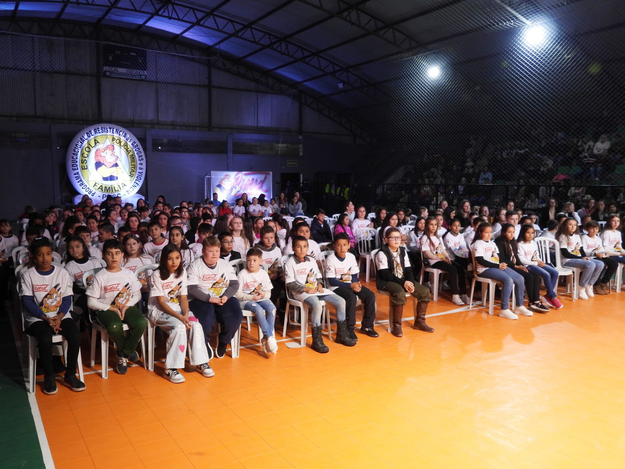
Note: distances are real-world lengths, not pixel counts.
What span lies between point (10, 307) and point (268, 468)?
4951mm

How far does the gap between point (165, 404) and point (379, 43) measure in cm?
1242

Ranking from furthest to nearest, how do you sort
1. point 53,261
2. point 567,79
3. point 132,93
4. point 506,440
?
point 132,93 → point 567,79 → point 53,261 → point 506,440

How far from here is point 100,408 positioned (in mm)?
3578

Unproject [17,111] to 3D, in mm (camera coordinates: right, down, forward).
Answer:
(-8806, -3674, 15272)

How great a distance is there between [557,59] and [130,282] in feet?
35.1

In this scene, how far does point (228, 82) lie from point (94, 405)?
53.1 feet

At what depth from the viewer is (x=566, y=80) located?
11.5m

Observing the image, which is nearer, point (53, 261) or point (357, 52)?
point (53, 261)

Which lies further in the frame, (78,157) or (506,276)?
(78,157)

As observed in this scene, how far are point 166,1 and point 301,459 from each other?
13.4 metres

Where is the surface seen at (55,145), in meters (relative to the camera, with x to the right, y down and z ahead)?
(-7.81, -2.72, 15.53)

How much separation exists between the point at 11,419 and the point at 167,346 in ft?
3.76

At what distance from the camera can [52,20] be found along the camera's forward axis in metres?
15.4

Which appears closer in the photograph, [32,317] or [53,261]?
[32,317]

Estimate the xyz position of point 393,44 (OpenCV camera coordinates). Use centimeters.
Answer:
(211, -498, 1310)

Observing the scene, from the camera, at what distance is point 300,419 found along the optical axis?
3.38 m

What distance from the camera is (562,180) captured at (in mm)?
12317

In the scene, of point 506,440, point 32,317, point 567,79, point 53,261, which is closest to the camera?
point 506,440

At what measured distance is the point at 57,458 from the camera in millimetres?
2928

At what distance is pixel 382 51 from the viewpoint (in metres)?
14.2

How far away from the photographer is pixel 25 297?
3.94 m

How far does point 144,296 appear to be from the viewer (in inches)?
193
